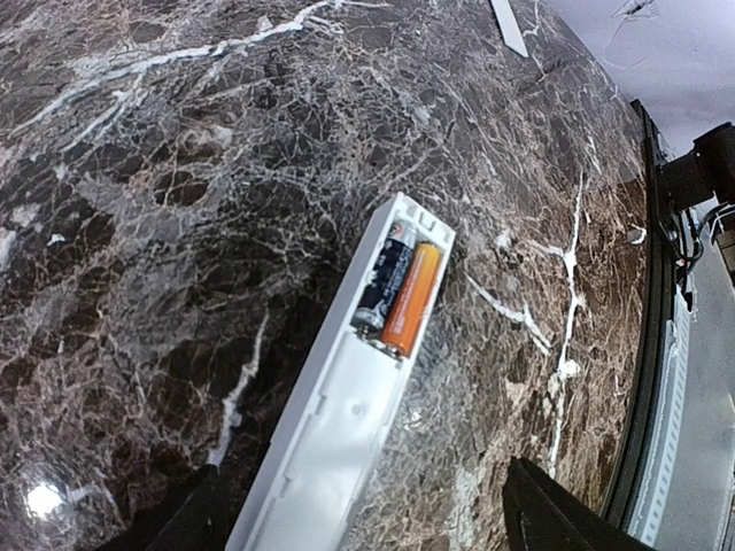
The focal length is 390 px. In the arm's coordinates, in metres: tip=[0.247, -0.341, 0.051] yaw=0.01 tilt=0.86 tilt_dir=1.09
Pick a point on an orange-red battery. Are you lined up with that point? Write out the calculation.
Orange-red battery: at (407, 315)
Going straight down, the gripper lands at: (341, 476)
Offset right in the picture ≈ 0.024 m
Offset up in the picture ≈ 0.051 m
Picture right, in the arm's axes = (cos(yaw), sin(yaw)) = (cos(0.01), sin(0.01)) = (1.000, 0.010)
Picture up, in the arm's axes = (-sin(yaw), cos(yaw)) = (-0.010, 1.000)
Move = offset right × picture right + offset up × picture up = 0.024 × (1.000, 0.010) + 0.051 × (-0.010, 1.000) = (0.023, 0.051) m
Target = tip + move = (0.247, -0.341) + (0.023, 0.051) = (0.270, -0.290) m
Length of the move = √(0.023² + 0.051²) = 0.056 m
Lined up (within 0.02 m)? 0.056 ≥ 0.02, so no
